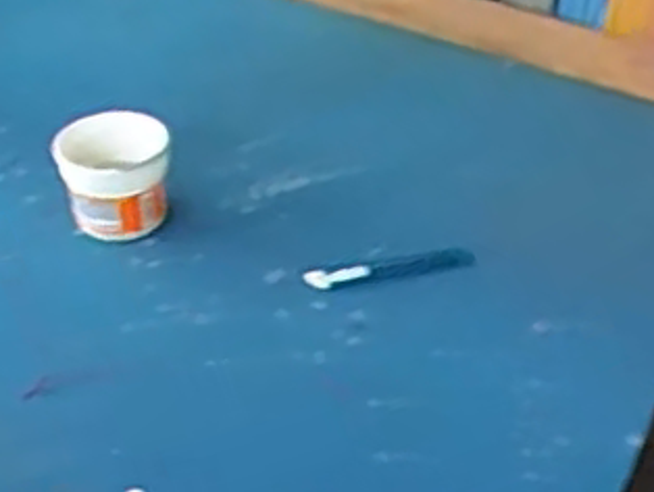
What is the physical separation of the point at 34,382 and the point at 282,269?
8.67 inches

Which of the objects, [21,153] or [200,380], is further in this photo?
[21,153]

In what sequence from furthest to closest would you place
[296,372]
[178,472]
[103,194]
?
[103,194] > [296,372] > [178,472]

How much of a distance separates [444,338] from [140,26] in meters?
0.598

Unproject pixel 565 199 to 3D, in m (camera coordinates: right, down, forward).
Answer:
(0.204, -0.040, 1.094)

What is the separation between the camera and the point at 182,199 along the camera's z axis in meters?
1.067

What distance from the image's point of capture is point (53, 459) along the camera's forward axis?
83.6cm

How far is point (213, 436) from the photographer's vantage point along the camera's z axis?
84.4 centimetres

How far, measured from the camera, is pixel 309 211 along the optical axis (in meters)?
1.085

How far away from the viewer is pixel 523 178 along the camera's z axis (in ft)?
3.690

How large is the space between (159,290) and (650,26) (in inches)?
24.97

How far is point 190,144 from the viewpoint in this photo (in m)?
1.140

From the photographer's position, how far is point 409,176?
1.129 m

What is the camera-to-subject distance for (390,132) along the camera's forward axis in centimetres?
117.9

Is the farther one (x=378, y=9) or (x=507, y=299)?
(x=378, y=9)

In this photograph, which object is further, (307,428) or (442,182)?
(442,182)

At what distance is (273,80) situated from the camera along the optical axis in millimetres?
1275

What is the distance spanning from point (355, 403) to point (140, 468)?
15.9 cm

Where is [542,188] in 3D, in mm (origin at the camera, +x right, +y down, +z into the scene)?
(188, -50, 1111)

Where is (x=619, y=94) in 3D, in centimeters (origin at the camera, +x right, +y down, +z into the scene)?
(28.5, -14.7, 125.4)

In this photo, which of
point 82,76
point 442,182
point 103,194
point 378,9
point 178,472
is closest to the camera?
point 178,472

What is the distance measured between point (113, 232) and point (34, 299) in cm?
8.8

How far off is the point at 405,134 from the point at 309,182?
0.112 meters
